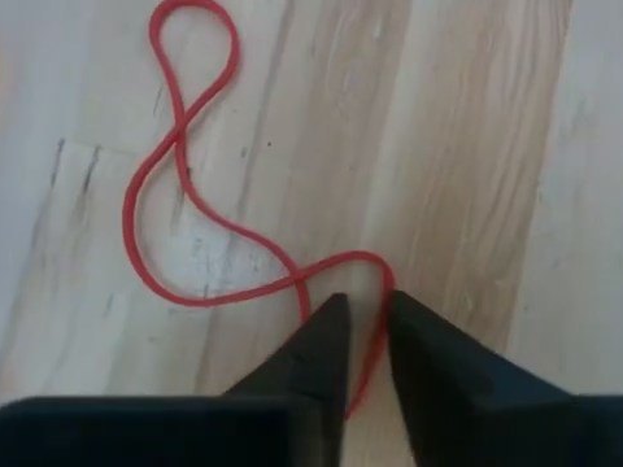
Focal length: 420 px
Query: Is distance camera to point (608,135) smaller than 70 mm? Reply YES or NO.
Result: NO
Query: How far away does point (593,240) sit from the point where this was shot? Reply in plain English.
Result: Approximately 103 mm.
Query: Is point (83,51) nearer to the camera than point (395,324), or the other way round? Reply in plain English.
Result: It looks like point (395,324) is nearer.
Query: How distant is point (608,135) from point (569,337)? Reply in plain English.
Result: I get 53 mm.
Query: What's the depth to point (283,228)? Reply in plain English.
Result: Approximately 111 mm.
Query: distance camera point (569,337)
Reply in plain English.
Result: Roughly 102 mm.
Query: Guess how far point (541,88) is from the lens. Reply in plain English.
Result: Somewhere near 107 mm.
